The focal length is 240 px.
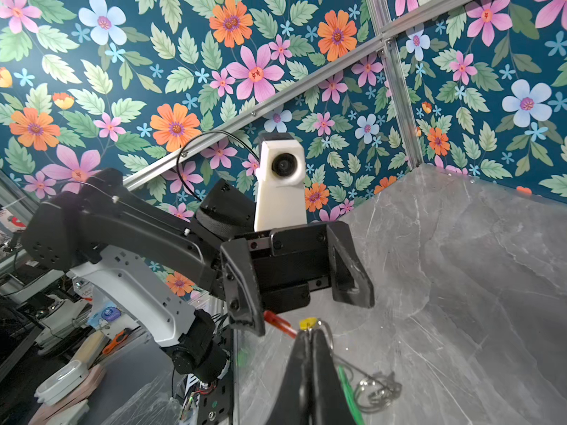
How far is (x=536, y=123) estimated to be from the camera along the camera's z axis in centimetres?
40.7

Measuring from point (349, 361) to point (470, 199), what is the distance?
0.456 meters

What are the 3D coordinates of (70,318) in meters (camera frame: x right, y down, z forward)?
(-0.905, 0.424, 1.155)

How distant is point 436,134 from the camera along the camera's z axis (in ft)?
2.184

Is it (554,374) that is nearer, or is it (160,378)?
(554,374)

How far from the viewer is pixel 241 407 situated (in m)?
0.459

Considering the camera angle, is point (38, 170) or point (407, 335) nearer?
point (407, 335)

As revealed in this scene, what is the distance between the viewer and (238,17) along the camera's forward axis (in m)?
0.598

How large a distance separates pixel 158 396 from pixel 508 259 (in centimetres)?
76.6

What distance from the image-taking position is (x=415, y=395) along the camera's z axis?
326 mm

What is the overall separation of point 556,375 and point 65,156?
99.2 cm

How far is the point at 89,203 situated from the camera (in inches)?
12.47

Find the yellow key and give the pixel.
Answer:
(308, 323)

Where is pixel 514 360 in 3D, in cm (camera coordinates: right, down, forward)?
(31.0, 18.7, 29.2)

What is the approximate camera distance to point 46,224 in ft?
1.033

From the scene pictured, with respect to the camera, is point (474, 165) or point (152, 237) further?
point (474, 165)

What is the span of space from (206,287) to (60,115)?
0.588 metres

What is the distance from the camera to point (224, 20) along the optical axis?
59.6cm
